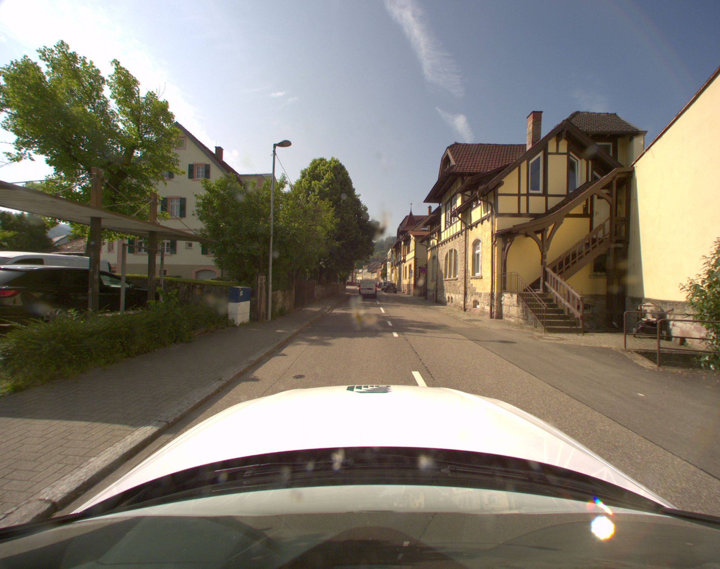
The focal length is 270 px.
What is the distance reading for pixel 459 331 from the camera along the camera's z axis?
336 inches

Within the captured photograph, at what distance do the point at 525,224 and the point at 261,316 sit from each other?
413 inches

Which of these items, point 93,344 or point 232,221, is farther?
point 232,221

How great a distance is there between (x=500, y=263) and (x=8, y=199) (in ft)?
47.0

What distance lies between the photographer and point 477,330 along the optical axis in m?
8.93

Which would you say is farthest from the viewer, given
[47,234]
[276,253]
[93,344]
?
[47,234]

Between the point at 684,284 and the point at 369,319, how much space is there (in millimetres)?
8547

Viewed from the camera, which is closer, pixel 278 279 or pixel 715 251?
pixel 715 251

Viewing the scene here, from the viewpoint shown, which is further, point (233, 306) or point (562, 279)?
point (562, 279)

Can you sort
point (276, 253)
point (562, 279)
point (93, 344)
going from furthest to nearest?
point (562, 279) → point (276, 253) → point (93, 344)

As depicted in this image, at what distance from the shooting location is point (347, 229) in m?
24.3

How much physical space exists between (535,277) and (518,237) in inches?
75.8

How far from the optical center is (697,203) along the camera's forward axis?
6.63 m

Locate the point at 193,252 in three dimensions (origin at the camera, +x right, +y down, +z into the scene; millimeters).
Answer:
(-14641, -2515, 23018)

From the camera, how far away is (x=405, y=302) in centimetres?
2085

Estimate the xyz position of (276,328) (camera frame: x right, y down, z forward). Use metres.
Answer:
(-2.63, 1.34, 8.04)

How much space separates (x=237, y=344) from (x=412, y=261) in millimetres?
30627

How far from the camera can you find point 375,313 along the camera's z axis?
12893mm

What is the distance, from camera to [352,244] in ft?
83.5

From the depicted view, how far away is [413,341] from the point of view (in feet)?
22.8

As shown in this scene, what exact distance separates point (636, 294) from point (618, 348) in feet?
17.9

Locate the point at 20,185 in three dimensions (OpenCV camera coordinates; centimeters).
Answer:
(-534, -148, 417)

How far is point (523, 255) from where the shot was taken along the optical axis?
11.9 metres
